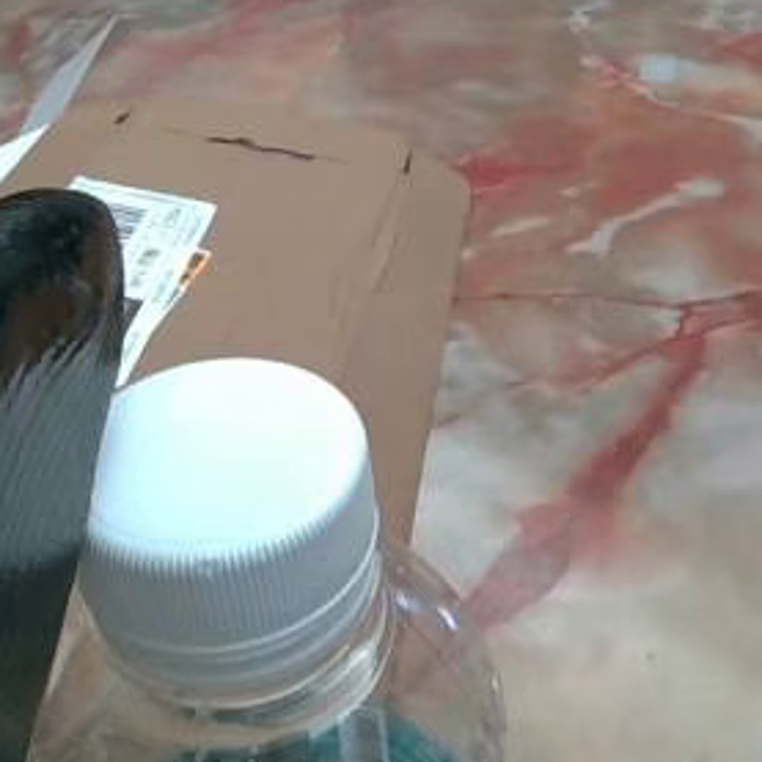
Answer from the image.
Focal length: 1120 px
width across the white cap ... 1.0 inches
